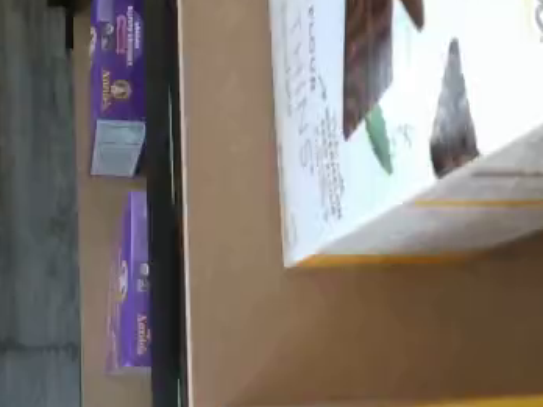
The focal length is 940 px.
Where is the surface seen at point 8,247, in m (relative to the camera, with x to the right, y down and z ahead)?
(-0.282, 0.046, 0.992)

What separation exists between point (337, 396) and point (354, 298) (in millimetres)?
30

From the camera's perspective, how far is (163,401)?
0.32 metres

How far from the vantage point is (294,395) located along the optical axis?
0.28 metres

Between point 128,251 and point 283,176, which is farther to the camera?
point 128,251

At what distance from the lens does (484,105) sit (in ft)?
0.52

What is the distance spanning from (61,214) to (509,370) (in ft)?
2.56

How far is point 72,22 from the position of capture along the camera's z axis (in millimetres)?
1034

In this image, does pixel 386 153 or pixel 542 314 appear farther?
pixel 542 314

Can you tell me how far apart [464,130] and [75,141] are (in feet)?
2.98

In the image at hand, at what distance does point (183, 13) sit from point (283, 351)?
0.11 metres

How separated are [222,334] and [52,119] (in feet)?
2.64

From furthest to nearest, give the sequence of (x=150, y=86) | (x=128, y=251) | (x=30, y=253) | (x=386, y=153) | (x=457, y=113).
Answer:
(x=30, y=253) > (x=128, y=251) > (x=150, y=86) > (x=386, y=153) > (x=457, y=113)

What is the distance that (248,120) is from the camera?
29.2cm

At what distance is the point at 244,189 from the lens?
0.942 feet

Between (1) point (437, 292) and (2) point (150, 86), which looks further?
(2) point (150, 86)

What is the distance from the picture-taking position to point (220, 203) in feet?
0.93

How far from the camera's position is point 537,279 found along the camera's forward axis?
0.995 ft

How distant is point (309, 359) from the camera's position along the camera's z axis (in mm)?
281

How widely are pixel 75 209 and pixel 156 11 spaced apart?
71.2 cm

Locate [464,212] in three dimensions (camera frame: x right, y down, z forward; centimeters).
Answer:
(4.1, 0.2, 20.7)

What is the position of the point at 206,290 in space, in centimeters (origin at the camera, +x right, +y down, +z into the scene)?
(-1.9, 2.6, 27.8)

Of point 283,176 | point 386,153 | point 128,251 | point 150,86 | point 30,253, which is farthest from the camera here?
point 30,253
